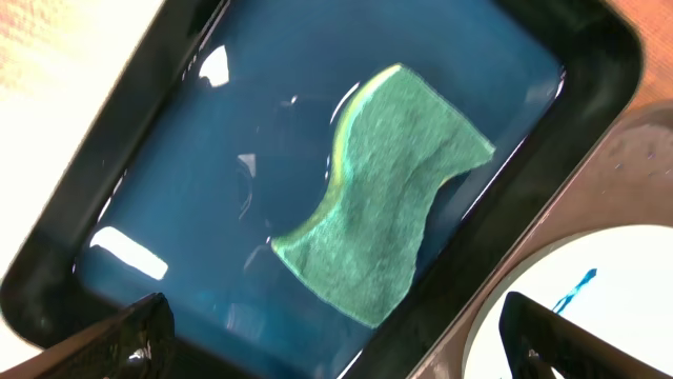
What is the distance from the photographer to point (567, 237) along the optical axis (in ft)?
0.692

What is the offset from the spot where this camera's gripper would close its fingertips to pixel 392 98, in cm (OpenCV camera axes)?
(2.5, -7.5, 5.7)

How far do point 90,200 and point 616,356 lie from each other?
0.221 m

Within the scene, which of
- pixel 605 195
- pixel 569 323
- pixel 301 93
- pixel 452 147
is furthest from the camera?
pixel 605 195

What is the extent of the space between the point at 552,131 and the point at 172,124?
0.207 metres

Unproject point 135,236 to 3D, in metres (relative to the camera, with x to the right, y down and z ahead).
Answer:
(-0.114, 0.025, 0.190)

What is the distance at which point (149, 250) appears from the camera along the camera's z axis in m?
0.192

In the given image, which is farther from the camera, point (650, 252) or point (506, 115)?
point (650, 252)

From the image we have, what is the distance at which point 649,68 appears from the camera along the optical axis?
194mm

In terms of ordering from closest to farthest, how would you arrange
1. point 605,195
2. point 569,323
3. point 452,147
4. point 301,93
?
1. point 569,323
2. point 452,147
3. point 301,93
4. point 605,195

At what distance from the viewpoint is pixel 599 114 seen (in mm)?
170

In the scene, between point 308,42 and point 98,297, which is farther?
point 98,297

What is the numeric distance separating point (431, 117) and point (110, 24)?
163mm

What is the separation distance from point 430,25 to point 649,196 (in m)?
0.172

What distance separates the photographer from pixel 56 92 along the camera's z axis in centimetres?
17.1

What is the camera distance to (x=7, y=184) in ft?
0.585

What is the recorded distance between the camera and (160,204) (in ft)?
0.615

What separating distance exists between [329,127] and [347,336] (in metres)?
0.128

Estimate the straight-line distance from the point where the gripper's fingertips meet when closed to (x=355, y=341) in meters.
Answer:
0.134

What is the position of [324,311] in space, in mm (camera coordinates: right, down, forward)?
(-8, 73, 208)

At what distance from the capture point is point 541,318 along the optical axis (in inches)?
3.06

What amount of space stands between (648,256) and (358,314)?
0.193 metres

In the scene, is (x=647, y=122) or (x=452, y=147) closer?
(x=452, y=147)

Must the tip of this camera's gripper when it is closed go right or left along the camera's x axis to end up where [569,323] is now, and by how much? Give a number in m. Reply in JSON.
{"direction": "right", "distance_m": 0.051}

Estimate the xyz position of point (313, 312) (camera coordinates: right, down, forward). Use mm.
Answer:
(-15, 74, 208)

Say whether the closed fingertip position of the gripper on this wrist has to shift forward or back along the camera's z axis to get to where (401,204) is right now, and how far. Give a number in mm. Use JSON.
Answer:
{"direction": "forward", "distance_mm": 70}

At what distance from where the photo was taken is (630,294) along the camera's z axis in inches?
8.67
